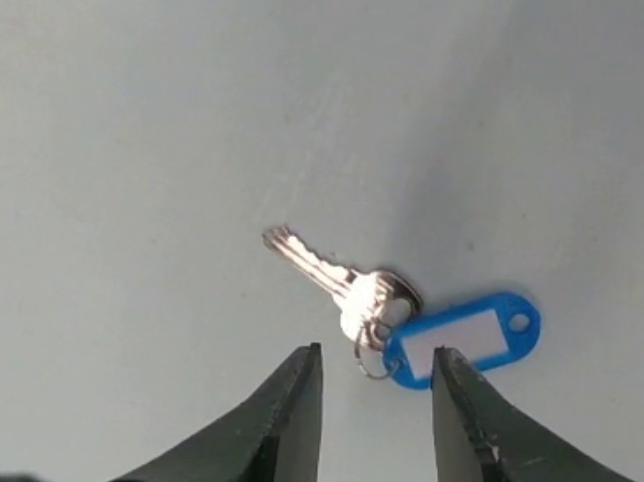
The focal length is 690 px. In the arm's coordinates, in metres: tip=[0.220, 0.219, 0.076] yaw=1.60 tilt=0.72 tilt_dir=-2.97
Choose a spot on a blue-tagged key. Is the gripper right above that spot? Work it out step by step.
Blue-tagged key: at (493, 331)
Where the gripper would land: (404, 301)
Offset right in the image ≈ 0.027 m
Offset up in the image ≈ -0.009 m
Image right, in the arm's axes = (cos(yaw), sin(yaw)) = (cos(1.60), sin(1.60)) = (-0.029, 1.000)
Image up, in the arm's axes = (-sin(yaw), cos(yaw)) = (-1.000, -0.029)
Move = offset right × image right + offset up × image up = 0.027 × (-0.029, 1.000) + (-0.009) × (-1.000, -0.029) = (0.008, 0.027) m
Goal = tip + move = (0.220, 0.219) + (0.008, 0.027) = (0.228, 0.246) m
Length of the move = √(0.008² + 0.027²) = 0.028 m
Lined up (within 0.02 m)? 0.028 ≥ 0.02, so no
